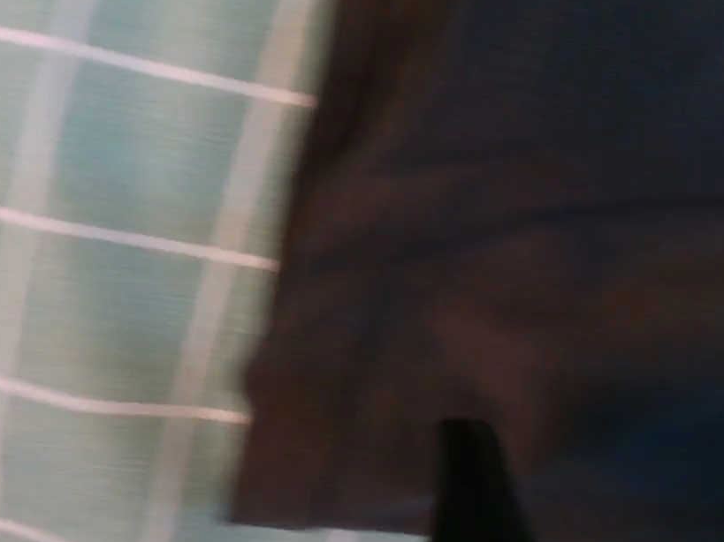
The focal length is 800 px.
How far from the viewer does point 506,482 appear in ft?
0.323

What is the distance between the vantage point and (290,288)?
0.569ft

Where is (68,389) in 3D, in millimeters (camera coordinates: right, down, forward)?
(-68, 28, 184)

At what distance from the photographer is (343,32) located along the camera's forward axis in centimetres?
16.8

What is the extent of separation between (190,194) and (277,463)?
0.064 metres

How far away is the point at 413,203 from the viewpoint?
168 millimetres

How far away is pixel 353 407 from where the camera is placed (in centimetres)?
17.6

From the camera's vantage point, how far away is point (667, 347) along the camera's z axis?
0.573ft

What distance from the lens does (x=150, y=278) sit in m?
0.181

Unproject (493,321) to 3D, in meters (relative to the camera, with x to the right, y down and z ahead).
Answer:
(0.029, 0.011, 0.175)

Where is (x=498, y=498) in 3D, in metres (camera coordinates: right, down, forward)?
(0.016, 0.027, 0.094)

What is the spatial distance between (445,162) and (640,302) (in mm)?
52

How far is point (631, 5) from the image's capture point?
0.163 meters

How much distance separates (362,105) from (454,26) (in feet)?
0.078

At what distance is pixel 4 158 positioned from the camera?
0.574 feet

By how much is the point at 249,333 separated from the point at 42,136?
0.206ft

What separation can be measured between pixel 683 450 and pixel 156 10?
15.1cm

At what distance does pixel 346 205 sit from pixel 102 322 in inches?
2.51
